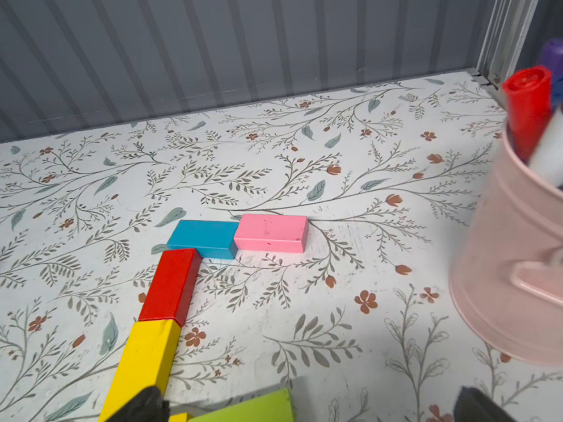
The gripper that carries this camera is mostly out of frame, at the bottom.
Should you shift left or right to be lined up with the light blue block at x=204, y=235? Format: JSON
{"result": "left"}

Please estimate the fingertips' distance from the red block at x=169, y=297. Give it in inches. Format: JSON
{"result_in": 6.7}

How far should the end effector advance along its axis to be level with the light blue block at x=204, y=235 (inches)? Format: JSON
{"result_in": 6.9}

